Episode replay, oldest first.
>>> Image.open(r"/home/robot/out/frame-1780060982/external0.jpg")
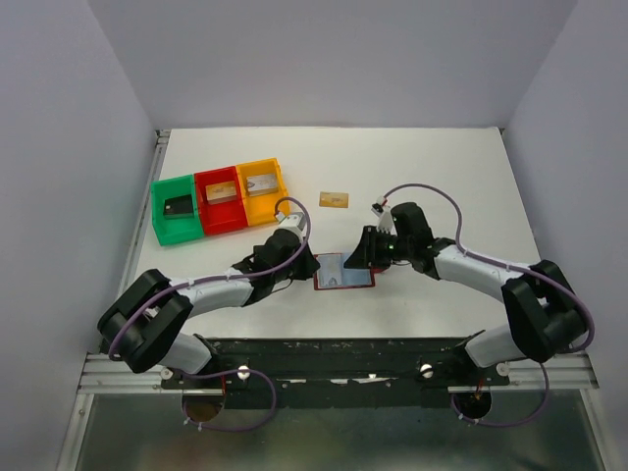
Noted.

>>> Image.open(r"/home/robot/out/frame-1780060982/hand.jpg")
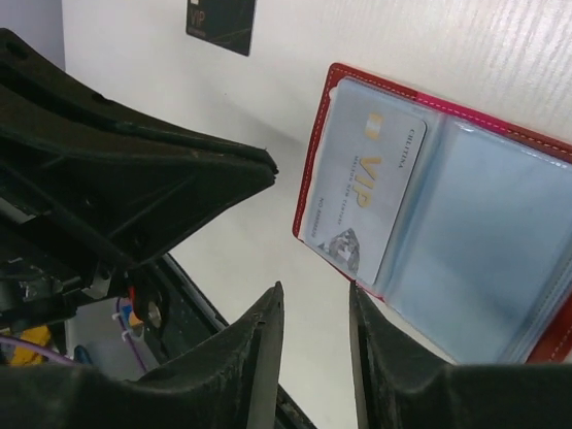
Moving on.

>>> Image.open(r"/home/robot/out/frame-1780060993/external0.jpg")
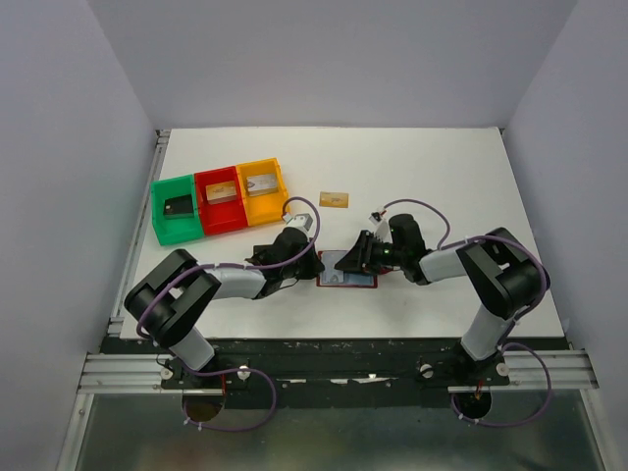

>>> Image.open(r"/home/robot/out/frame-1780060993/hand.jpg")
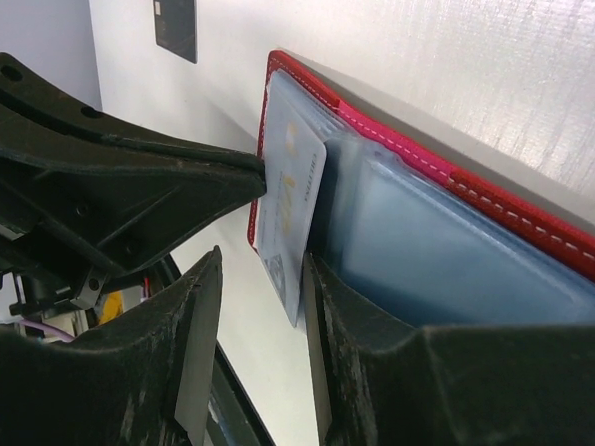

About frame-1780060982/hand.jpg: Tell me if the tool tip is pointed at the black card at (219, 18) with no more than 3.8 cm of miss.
no
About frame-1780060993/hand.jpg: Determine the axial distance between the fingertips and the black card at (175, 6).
18.0 cm
